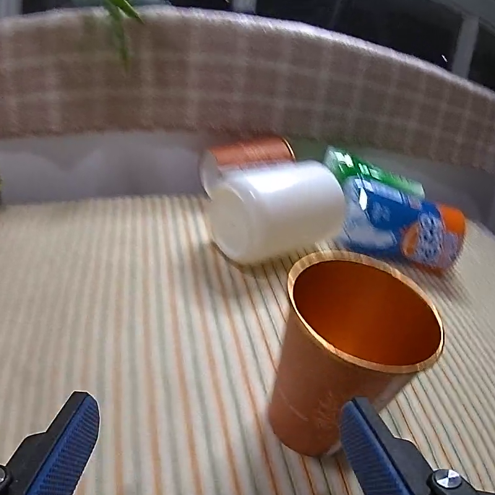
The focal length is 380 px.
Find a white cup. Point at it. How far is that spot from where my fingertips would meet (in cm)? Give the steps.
Where the fingertips would meet: at (214, 398), depth ≈ 13.1 cm
White cup: at (267, 211), depth ≈ 26.1 cm
Forward = object depth − fingertip depth = 26.1 − 13.1 = 13.0 cm
Right of the fingertips ≈ 3.7 cm
Down from the fingertips ≈ -9.6 cm
Distance = √(forward² + right² + down²) = √(13.0² + 3.7² + (-9.6)²) = 16.6 cm
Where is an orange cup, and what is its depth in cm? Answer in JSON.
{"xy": [363, 329], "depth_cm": 18.8}
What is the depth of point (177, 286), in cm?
27.5
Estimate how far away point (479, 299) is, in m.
0.314
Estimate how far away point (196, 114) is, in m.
0.370
